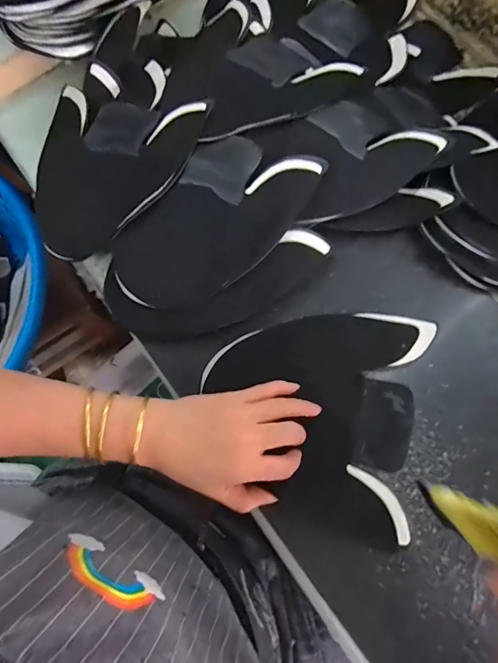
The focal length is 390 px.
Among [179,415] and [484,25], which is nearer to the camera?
[179,415]

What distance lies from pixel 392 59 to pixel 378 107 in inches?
3.40

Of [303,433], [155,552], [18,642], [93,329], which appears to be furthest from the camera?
[93,329]

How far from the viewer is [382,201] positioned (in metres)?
0.385

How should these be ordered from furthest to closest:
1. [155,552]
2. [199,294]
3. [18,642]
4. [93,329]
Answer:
[93,329]
[199,294]
[155,552]
[18,642]

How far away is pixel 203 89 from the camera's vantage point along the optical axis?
0.432 meters

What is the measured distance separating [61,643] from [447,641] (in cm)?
30.6

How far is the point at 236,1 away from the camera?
491mm

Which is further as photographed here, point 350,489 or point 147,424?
point 350,489

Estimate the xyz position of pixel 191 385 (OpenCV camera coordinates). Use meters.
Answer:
(-0.053, 0.051, 0.360)

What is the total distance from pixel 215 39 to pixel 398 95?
0.760 feet

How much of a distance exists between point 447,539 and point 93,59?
0.611 metres

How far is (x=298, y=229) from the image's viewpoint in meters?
0.373

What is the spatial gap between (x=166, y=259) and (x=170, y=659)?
30.1cm

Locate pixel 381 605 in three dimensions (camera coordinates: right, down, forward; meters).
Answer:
(0.109, 0.227, 0.319)

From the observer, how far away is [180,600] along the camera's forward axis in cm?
24.9

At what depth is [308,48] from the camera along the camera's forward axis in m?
0.475

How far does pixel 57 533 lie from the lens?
0.234 meters

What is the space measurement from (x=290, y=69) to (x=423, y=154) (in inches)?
7.60

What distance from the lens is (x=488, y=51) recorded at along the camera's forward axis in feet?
1.503

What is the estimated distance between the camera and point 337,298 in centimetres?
38.1

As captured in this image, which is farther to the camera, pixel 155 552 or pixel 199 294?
pixel 199 294

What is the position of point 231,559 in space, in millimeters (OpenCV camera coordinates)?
(-17, 228, 386)
